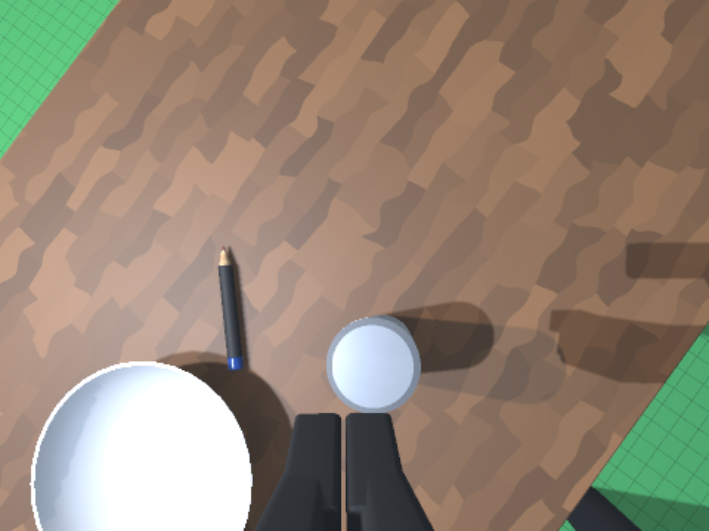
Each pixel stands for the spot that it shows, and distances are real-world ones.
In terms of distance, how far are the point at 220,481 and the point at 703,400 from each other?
1007mm

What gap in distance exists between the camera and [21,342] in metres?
0.406

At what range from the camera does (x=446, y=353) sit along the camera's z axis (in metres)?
0.366

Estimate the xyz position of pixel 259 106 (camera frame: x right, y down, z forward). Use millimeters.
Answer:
(-89, -149, 405)

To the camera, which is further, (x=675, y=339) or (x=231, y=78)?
(x=231, y=78)

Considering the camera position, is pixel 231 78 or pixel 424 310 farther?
pixel 231 78

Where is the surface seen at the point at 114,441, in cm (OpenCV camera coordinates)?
(-21.1, 15.5, 37.9)

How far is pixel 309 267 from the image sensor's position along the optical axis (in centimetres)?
38.5

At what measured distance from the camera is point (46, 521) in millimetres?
339

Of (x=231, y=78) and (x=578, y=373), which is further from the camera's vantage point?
(x=231, y=78)

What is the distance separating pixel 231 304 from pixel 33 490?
0.207 metres

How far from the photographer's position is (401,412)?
1.196 feet

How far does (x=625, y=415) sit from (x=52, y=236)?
53.0 centimetres

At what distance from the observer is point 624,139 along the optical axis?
36.8 cm

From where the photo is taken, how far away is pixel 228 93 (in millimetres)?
409

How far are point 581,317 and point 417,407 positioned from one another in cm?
15.4

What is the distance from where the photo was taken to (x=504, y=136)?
379mm
